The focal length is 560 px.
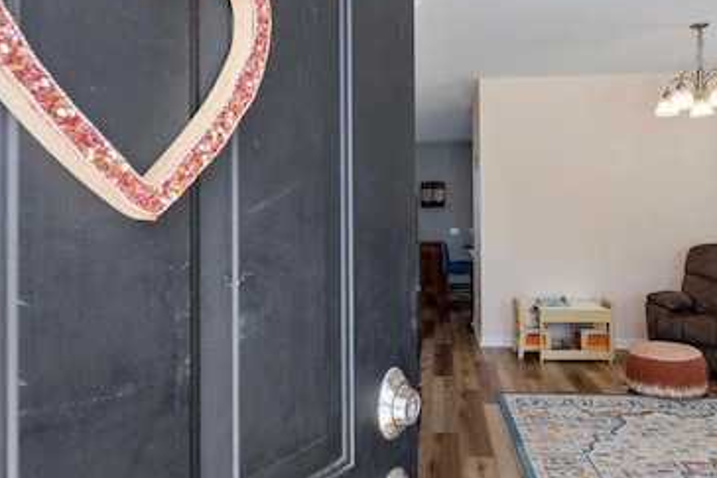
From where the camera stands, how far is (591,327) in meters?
4.75

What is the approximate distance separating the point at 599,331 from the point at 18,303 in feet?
16.3

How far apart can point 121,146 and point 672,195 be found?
5.48m

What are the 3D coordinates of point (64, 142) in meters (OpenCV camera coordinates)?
(-0.16, -0.05, 0.31)

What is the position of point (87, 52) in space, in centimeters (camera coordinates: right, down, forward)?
(-16, -11, 34)

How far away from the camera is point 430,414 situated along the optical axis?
3523 millimetres

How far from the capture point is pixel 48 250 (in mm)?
328

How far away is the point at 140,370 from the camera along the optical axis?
38 centimetres

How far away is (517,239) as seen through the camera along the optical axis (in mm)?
5190

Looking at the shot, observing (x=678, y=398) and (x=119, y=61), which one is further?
(x=678, y=398)

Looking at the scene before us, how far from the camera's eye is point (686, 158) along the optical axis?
192 inches

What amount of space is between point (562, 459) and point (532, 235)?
2.67 meters

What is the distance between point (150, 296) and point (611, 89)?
5.41m

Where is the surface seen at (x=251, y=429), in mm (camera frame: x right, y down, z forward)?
(-86, 154, 470)

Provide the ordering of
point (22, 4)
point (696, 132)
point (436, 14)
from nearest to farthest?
point (22, 4) < point (436, 14) < point (696, 132)

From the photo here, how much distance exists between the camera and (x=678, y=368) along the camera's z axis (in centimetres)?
360

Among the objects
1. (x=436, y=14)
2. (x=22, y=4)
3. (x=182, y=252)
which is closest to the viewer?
(x=22, y=4)

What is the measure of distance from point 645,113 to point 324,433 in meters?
5.30

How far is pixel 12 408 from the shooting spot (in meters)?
0.32

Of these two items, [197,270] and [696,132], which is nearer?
[197,270]

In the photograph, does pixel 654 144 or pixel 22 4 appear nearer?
pixel 22 4

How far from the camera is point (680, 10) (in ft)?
11.0

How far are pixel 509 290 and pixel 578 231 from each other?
2.77 feet
